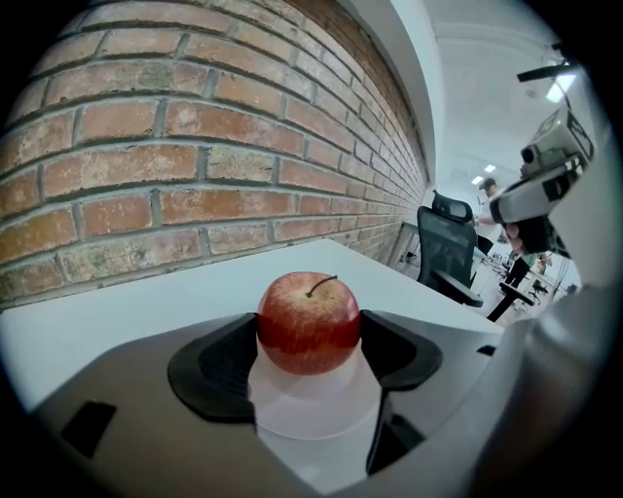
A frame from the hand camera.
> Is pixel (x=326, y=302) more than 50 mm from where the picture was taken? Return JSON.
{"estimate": true}
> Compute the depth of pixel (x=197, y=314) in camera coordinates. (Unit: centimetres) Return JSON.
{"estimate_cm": 13.1}
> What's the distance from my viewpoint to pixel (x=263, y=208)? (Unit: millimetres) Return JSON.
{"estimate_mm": 250}
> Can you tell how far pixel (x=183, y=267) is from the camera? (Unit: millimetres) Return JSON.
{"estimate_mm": 183}
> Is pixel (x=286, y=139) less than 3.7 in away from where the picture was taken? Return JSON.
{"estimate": false}
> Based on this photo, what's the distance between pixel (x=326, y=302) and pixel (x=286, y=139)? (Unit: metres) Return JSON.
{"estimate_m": 0.269}
